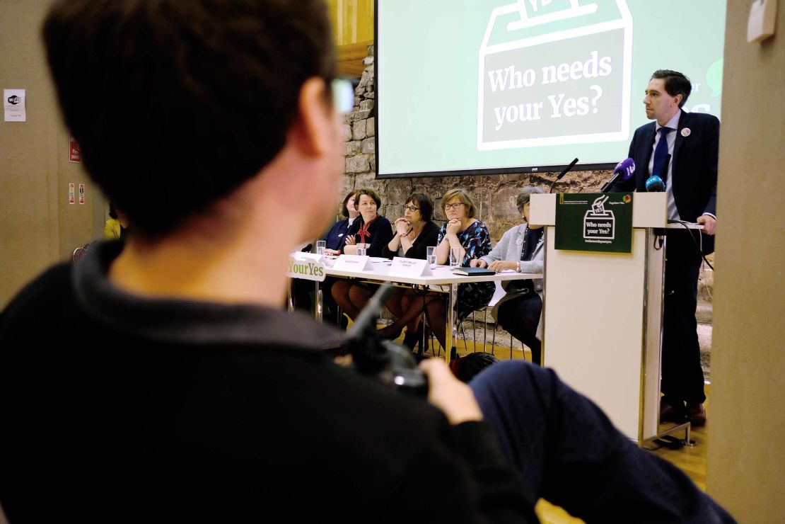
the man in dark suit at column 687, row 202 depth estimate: 478.5 centimeters
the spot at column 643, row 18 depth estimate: 577.7 centimeters
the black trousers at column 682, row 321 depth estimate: 445.0 centimeters
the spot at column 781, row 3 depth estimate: 294.3 centimeters
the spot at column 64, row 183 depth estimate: 659.6 centimeters
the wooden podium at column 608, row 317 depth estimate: 414.8 centimeters
